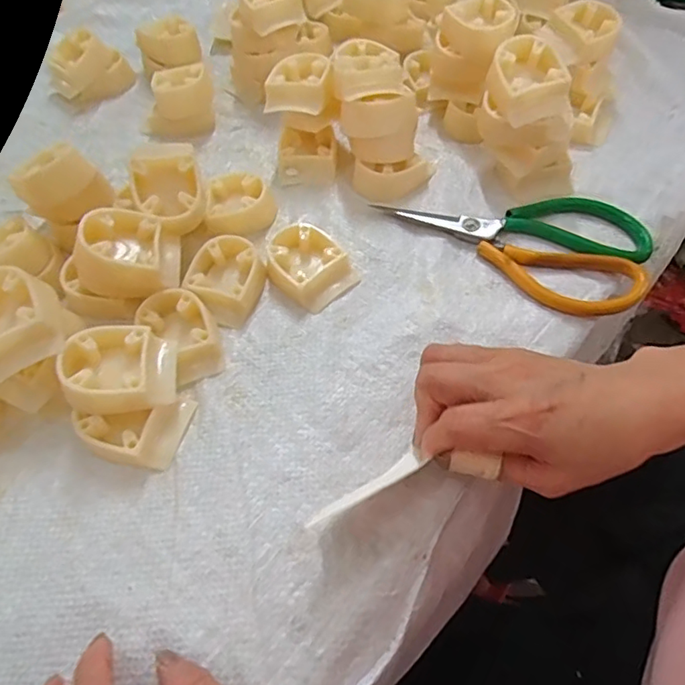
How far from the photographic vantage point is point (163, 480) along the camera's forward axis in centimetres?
30.1

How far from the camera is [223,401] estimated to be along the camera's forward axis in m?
0.327

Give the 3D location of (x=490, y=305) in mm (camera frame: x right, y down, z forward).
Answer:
(99, -25, 357)

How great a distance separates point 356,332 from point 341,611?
0.166 m

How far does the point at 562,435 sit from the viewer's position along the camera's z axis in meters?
0.247

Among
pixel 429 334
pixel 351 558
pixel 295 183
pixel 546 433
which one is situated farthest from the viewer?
pixel 295 183

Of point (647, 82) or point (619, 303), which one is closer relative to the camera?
point (619, 303)

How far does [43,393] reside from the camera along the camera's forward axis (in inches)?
12.35

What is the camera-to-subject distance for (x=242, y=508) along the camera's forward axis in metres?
0.290

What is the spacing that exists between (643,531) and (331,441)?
240 mm

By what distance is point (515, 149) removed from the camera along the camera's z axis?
390 mm

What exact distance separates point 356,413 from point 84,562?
166mm

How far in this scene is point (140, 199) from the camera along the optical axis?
14.32 inches

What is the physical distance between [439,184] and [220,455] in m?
0.264

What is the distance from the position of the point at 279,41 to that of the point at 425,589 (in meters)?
0.439

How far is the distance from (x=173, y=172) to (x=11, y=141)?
22.6cm

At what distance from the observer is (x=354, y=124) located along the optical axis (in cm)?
38.6

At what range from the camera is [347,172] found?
0.443 meters

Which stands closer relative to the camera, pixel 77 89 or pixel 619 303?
pixel 619 303

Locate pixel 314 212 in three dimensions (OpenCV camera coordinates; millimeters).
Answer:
(-21, -99, 411)

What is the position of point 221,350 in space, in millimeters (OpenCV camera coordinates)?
(-78, 5, 346)

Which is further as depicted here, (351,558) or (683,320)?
(683,320)

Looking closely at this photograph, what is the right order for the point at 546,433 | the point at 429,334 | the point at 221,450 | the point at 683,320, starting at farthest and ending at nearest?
1. the point at 683,320
2. the point at 429,334
3. the point at 221,450
4. the point at 546,433
